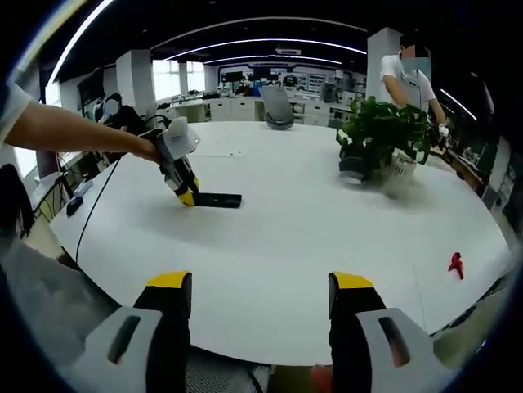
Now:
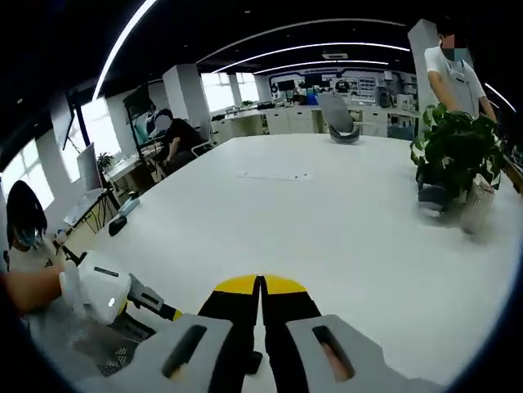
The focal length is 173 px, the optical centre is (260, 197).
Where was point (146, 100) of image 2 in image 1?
[99, 86]
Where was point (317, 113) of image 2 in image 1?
[259, 104]
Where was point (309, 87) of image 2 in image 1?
[256, 79]
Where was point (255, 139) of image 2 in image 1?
[197, 125]
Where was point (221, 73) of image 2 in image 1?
[173, 61]
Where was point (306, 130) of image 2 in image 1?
[247, 119]
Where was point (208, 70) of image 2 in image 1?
[161, 57]
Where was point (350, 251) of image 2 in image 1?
[276, 205]
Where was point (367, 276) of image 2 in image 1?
[291, 222]
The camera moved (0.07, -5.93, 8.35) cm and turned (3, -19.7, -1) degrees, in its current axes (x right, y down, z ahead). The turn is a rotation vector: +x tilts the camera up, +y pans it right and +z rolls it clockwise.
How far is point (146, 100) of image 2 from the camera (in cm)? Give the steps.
In image 1: (99, 86)
Lens distortion: too large to triangulate
Estimated depth ~ 137.3 cm
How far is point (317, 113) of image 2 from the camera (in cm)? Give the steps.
In image 1: (259, 104)
Lens distortion: too large to triangulate
Estimated depth ~ 203.8 cm
